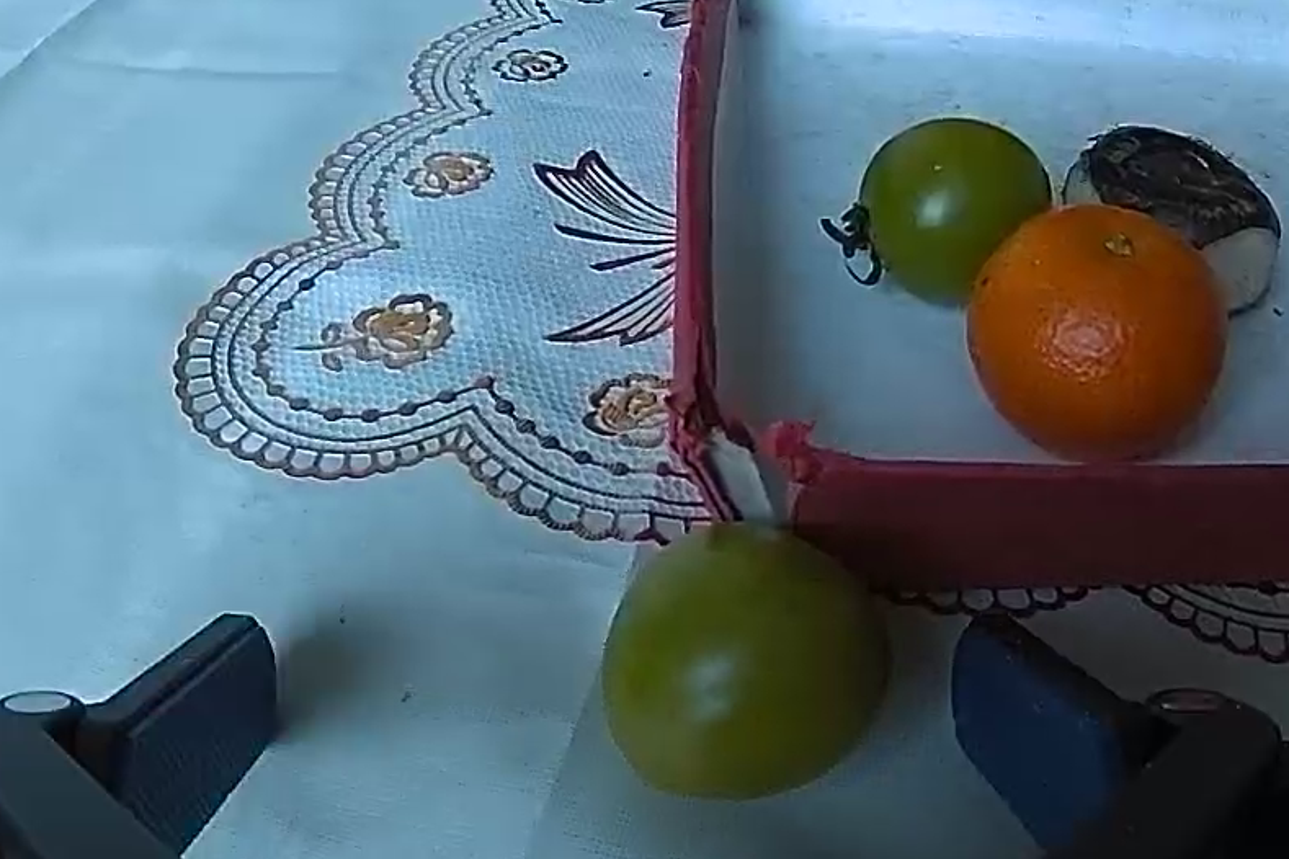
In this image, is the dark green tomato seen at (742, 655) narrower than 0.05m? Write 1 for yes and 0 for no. 1
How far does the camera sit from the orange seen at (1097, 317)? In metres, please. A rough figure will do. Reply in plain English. 0.17m.
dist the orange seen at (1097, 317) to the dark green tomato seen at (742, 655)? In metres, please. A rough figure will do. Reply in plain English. It comes to 0.08m.
